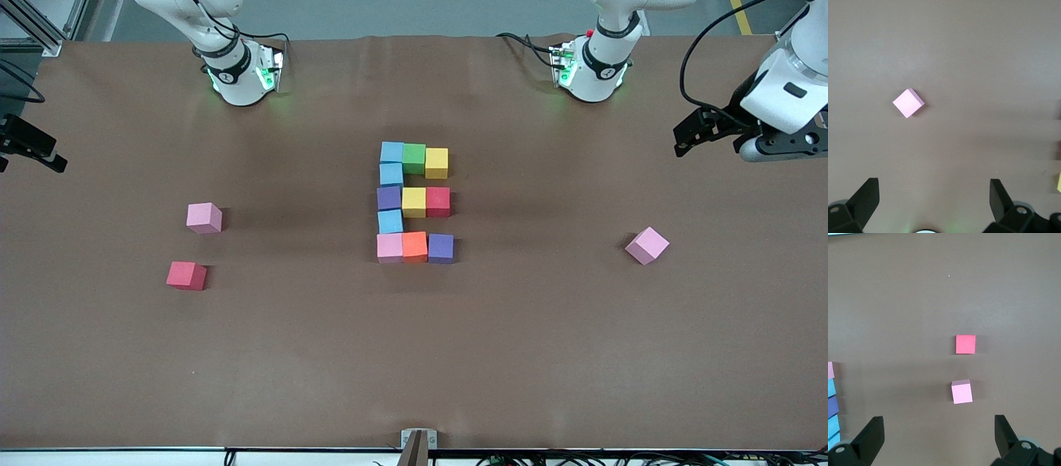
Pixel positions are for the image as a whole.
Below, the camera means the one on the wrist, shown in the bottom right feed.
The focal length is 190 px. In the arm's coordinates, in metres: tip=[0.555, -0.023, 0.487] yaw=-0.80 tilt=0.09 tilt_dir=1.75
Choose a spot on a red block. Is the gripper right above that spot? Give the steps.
Red block: at (965, 344)
Where the gripper would land: (958, 358)
Offset right in the picture ≈ 0.025 m
Offset up in the picture ≈ 0.051 m
Picture right, in the arm's axes = (cos(yaw), sin(yaw)) = (cos(-0.80), sin(-0.80)) = (0.697, -0.717)
Picture up, in the arm's axes = (-sin(yaw), cos(yaw)) = (0.717, 0.697)
Move = offset right * picture right + offset up * picture up = 0.025 * (0.697, -0.717) + 0.051 * (0.717, 0.697) = (0.054, 0.018) m
Target = tip + move = (0.555, -0.023) + (0.054, 0.018) = (0.609, -0.005) m
Distance to move = sqrt(0.054^2 + 0.018^2) = 0.057 m
Lined up (within 0.02 m)? 0.057 >= 0.02, so no
